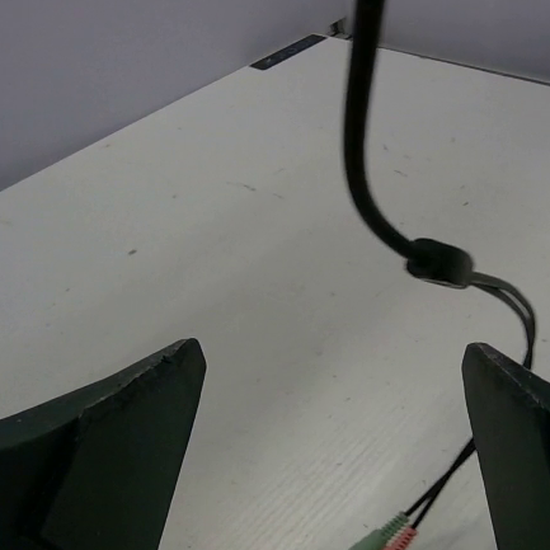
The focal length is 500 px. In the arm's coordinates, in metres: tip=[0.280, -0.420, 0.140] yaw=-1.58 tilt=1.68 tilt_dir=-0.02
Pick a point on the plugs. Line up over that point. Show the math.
Plugs: at (376, 549)
Spot straight below the gripper: (373, 516)
Error right in the image ≈ 0.001 m
Error up in the image ≈ -0.015 m
Image right, in the arm's axes = (cos(yaw), sin(yaw)) = (cos(-1.58), sin(-1.58)) = (-0.009, -1.000)
Image up, in the arm's axes = (-sin(yaw), cos(yaw)) = (1.000, -0.009)
Move = error right * image right + error up * image up = 0.001 * (-0.009, -1.000) + (-0.015) * (1.000, -0.009) = (-0.015, -0.001) m
Goal = tip + move = (0.280, -0.420) + (-0.015, -0.001) = (0.265, -0.421) m
Length of the move = sqrt((-0.015)^2 + (-0.001)^2) = 0.015 m
Lined up to begin with (within 0.02 m)? 0.015 < 0.02, so yes
